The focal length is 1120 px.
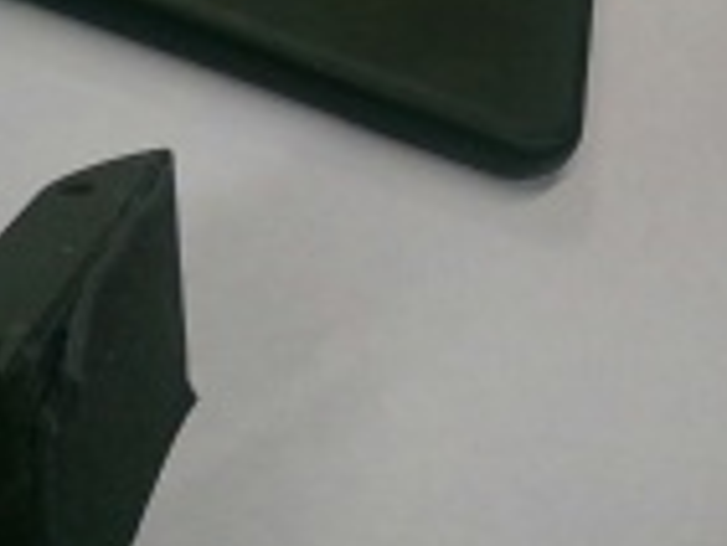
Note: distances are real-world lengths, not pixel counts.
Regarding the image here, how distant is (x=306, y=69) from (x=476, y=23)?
0.035 metres

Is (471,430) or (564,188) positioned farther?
(564,188)

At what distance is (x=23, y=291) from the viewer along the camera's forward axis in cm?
7.6

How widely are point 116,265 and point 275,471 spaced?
82 millimetres

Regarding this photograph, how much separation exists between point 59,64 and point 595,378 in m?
0.101

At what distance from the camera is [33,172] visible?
168 millimetres

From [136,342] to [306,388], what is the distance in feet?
0.260

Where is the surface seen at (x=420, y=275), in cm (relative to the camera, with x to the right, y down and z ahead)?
(1.0, 0.0, 18.5)

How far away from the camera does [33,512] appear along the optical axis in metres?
0.070

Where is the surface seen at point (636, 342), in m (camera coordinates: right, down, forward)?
(0.048, 0.012, 0.194)

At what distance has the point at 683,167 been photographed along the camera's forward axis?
21.6cm

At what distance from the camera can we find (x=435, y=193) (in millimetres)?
193

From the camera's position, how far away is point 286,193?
0.182 m

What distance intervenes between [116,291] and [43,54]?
0.341 feet

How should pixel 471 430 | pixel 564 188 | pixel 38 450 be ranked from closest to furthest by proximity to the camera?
pixel 38 450, pixel 471 430, pixel 564 188

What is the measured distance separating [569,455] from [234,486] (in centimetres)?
5.5

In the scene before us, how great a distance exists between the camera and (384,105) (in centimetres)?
18.9

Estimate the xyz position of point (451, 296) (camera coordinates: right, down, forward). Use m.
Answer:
(0.015, 0.004, 0.185)

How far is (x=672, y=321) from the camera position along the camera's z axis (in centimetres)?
19.9

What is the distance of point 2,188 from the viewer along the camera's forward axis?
0.166 m

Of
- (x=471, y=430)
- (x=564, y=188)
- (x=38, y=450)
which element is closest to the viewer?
(x=38, y=450)
